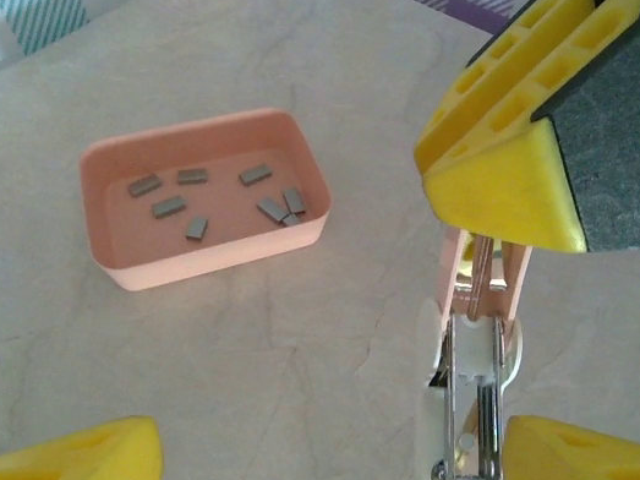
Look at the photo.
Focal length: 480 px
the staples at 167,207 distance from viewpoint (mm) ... 409
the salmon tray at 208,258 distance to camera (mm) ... 359
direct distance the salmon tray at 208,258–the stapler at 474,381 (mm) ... 254
